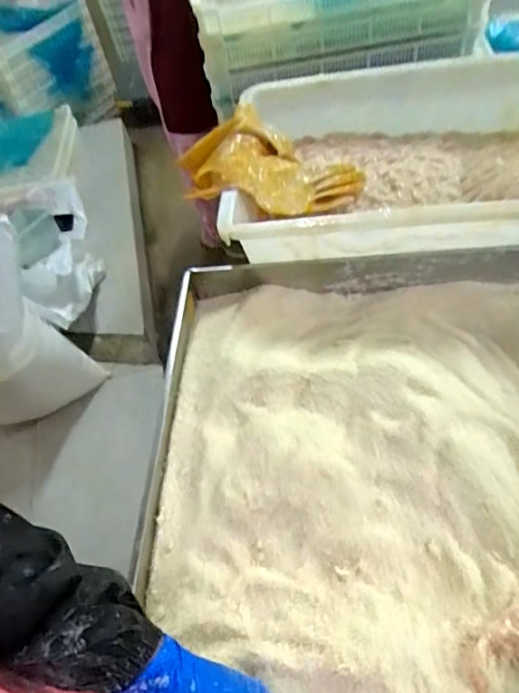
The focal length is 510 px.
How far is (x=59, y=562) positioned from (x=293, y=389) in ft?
1.13

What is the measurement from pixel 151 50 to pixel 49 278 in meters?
0.77

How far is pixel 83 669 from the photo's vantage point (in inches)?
14.19

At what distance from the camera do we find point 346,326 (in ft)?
2.42

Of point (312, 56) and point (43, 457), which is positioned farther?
point (43, 457)

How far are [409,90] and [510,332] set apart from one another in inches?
18.57

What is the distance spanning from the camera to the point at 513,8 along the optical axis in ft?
4.51

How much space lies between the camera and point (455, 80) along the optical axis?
0.91 m

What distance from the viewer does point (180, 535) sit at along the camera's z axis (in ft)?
1.75

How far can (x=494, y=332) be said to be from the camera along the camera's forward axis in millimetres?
715

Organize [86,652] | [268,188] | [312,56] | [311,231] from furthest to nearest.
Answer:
[312,56]
[268,188]
[311,231]
[86,652]

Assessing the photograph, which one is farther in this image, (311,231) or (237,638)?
(311,231)

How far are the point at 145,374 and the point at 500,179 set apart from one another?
122.5cm

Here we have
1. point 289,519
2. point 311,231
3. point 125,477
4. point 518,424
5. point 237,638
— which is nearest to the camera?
point 237,638

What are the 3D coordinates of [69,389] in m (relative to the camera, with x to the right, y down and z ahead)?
(-0.610, 0.146, 1.657)

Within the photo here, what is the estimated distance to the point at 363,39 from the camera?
117.7cm

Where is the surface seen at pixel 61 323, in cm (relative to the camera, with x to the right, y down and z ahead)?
(-58.8, -6.0, 155.7)

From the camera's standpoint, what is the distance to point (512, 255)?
2.317ft

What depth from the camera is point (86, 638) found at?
361 millimetres

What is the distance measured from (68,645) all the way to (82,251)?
1.79m

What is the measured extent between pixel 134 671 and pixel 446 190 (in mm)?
785

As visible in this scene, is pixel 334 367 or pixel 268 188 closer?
pixel 334 367

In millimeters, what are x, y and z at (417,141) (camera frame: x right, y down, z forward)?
(270, -342, 921)
